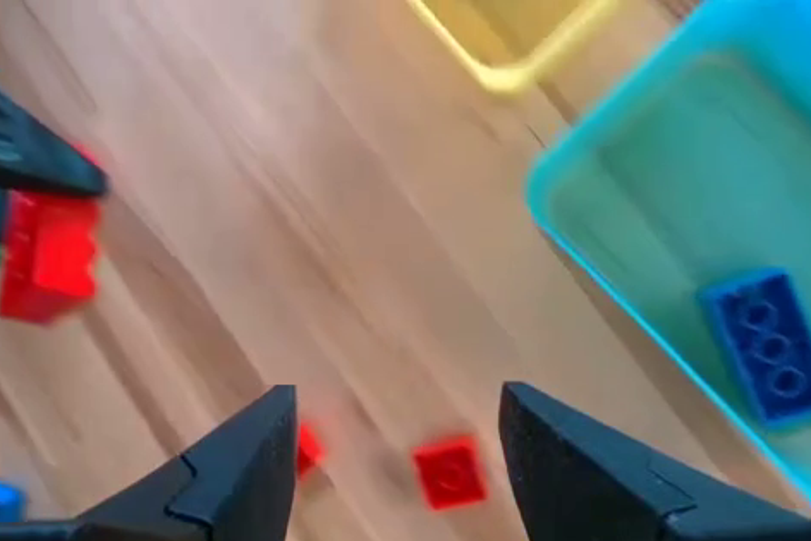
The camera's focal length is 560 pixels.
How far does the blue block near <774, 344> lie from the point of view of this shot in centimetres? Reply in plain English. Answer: Estimated at 25.1 centimetres.
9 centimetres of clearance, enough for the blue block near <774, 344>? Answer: yep
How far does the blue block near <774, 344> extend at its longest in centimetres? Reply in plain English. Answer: It's 6.9 centimetres long.
